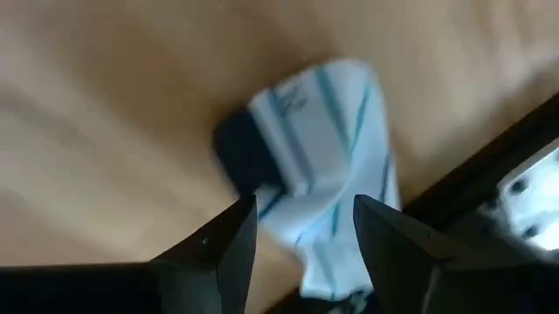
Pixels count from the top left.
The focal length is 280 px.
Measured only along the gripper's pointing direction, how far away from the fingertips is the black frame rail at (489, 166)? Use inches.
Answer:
I'd say 2.4 in.
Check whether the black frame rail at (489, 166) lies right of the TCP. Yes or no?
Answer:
yes
